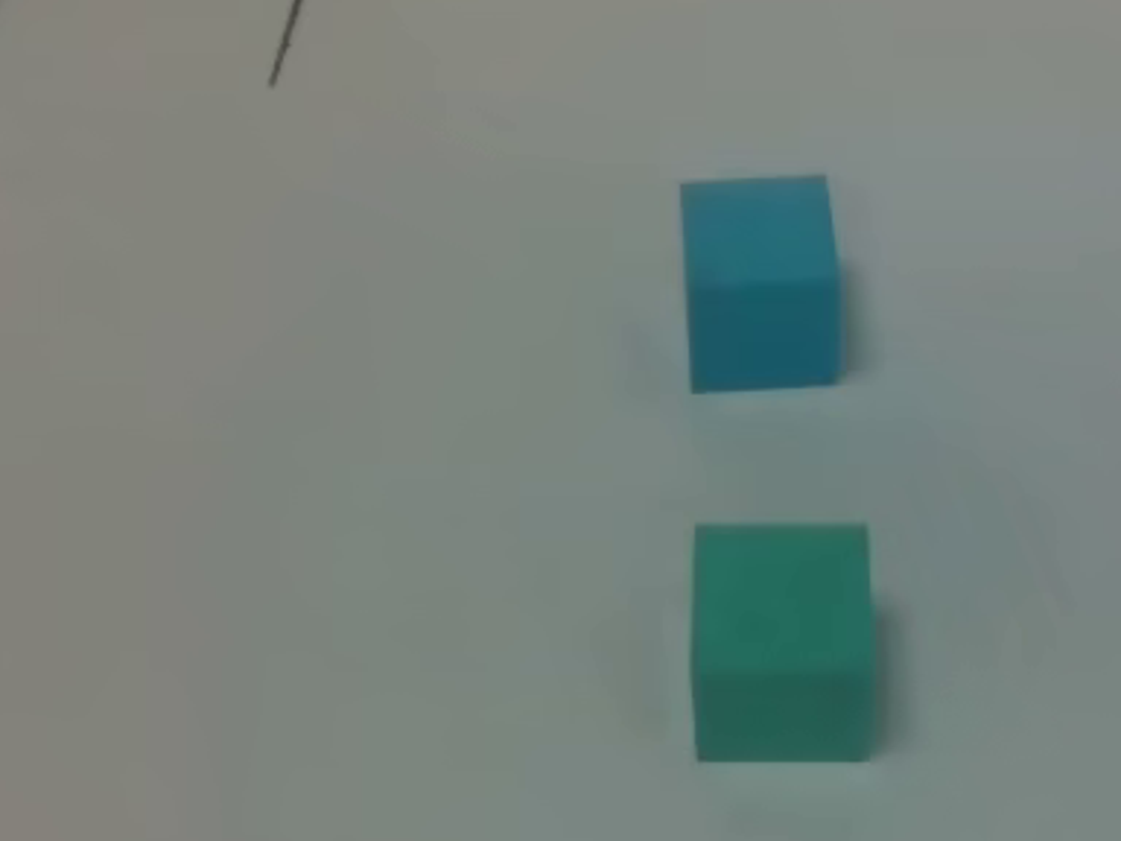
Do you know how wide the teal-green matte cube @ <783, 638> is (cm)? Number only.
4.0
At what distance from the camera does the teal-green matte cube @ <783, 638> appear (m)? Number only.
0.390
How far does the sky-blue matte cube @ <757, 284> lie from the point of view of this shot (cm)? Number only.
45.6
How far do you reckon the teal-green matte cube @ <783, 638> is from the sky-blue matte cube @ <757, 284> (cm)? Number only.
11.1
